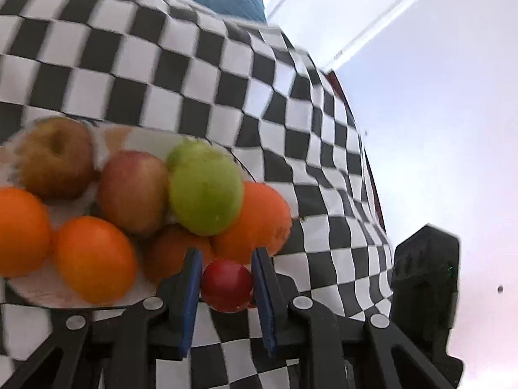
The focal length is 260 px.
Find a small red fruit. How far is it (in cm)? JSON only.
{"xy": [226, 286], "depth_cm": 11.0}
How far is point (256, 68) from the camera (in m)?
0.297
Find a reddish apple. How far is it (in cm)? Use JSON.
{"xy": [133, 190], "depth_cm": 16.7}
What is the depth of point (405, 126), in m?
1.490
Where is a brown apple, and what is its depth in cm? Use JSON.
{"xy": [55, 157], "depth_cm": 14.4}
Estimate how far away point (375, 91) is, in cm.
170.8
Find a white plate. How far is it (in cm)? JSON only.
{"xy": [30, 289], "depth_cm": 13.4}
